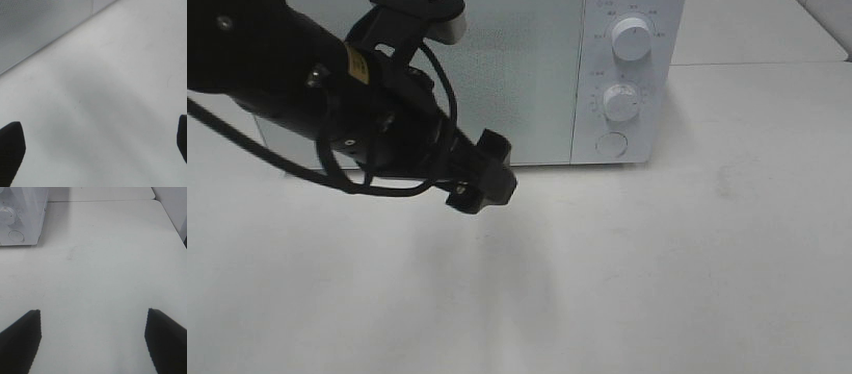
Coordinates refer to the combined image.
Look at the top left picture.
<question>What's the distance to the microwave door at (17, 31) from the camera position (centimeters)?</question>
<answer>About 22.3 centimetres.</answer>
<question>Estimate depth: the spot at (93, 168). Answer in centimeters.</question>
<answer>About 26.2 centimetres.</answer>
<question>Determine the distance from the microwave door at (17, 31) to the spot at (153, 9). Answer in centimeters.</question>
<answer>About 23.3 centimetres.</answer>
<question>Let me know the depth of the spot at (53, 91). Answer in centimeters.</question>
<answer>About 28.7 centimetres.</answer>
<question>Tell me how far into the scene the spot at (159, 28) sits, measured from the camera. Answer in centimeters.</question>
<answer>About 31.9 centimetres.</answer>
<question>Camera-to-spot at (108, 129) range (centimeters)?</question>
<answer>About 27.4 centimetres.</answer>
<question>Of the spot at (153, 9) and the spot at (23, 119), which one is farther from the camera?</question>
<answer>The spot at (153, 9).</answer>
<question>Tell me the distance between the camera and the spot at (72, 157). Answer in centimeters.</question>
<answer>About 26.5 centimetres.</answer>
